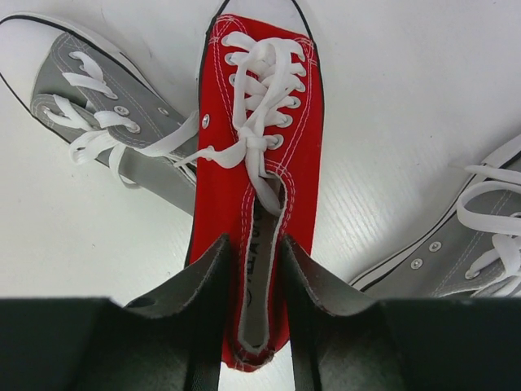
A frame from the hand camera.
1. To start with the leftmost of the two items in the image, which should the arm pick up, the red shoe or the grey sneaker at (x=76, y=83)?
The grey sneaker.
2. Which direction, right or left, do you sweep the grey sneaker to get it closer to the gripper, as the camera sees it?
Right.
